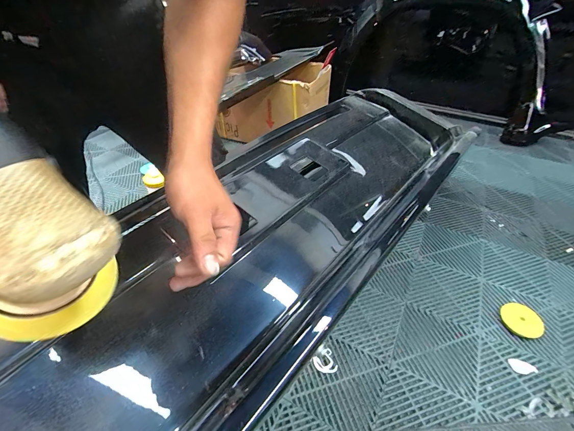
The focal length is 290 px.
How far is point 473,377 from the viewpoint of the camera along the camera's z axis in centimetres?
71.8

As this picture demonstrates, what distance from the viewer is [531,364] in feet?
2.42

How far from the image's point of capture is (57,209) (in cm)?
16.6

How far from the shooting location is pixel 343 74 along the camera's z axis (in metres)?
2.07

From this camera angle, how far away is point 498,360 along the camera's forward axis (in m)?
0.75

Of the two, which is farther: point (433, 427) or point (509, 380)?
point (509, 380)

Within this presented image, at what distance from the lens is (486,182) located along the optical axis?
4.614 feet

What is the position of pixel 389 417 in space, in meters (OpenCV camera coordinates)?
(0.230, 0.455, 0.652)

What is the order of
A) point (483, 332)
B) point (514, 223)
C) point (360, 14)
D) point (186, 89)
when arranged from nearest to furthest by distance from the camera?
point (186, 89), point (483, 332), point (514, 223), point (360, 14)

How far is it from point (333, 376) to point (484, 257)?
2.400 feet

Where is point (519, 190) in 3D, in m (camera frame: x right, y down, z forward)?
(1.050, -0.114, 1.309)

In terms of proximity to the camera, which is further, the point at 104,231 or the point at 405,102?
the point at 405,102

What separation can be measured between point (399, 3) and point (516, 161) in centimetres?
115.6

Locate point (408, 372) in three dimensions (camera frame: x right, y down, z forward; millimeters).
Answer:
(307, 396, 731)

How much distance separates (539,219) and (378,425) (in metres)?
1.09

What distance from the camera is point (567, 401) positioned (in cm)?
66.5

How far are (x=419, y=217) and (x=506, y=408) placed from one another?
64.0 centimetres

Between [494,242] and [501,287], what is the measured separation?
232 millimetres

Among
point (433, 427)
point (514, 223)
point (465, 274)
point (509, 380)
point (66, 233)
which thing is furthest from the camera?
point (514, 223)

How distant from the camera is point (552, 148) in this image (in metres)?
1.61

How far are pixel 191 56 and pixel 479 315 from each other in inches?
37.67

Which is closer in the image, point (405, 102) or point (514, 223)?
point (405, 102)

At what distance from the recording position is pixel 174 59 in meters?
0.31
